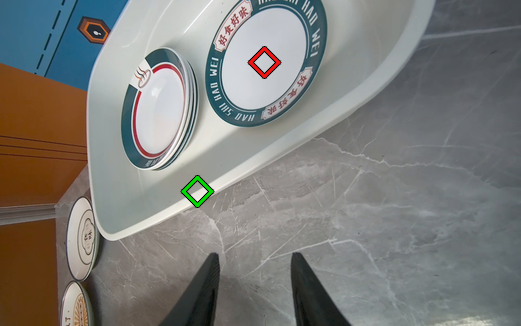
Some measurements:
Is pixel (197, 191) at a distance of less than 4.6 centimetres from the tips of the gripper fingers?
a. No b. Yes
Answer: a
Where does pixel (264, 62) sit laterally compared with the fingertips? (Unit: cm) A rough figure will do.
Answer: right: 2 centimetres
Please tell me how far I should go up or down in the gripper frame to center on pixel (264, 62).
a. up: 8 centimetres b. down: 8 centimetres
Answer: a
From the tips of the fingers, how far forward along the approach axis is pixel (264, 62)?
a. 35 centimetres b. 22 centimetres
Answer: b
